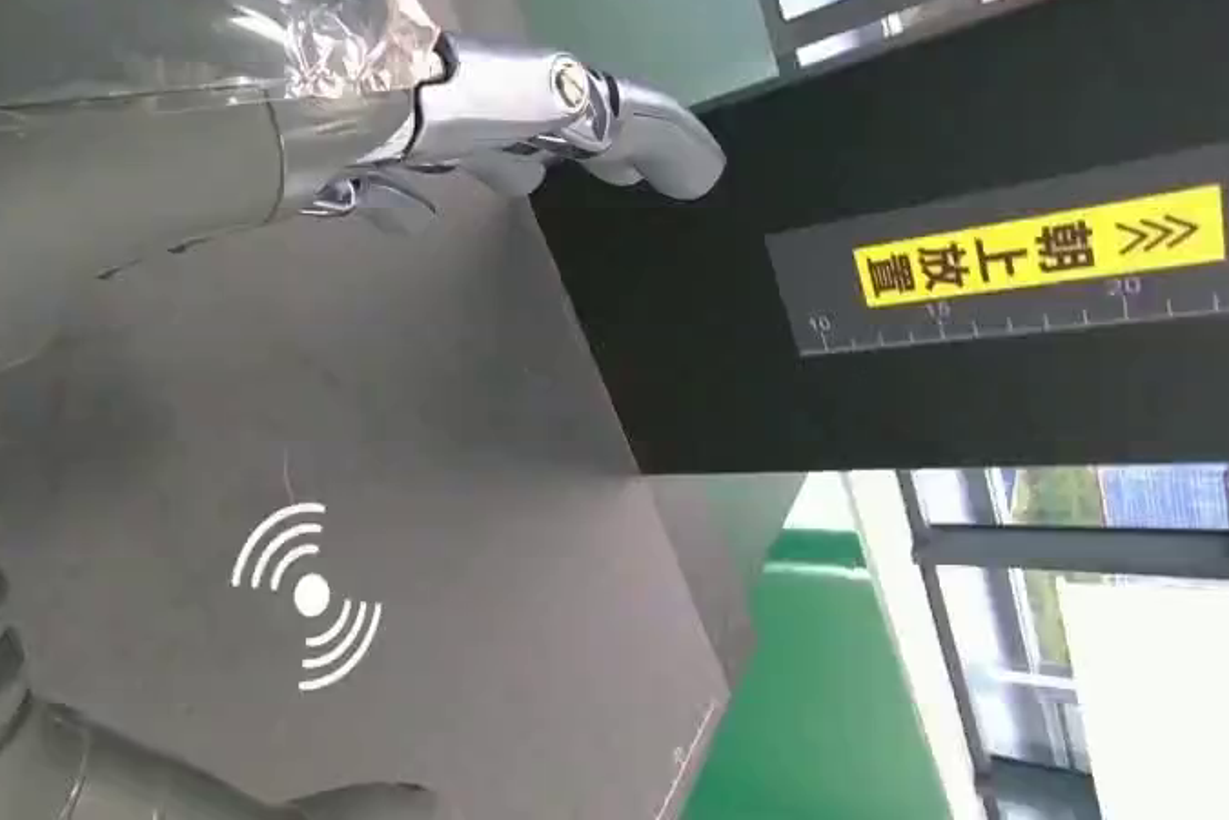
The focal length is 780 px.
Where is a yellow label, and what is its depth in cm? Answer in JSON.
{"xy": [1157, 232], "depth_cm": 18.4}
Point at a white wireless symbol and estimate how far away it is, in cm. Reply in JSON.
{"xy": [343, 642], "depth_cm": 21.3}
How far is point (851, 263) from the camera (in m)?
0.232
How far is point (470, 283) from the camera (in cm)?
26.3
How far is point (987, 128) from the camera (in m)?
0.195
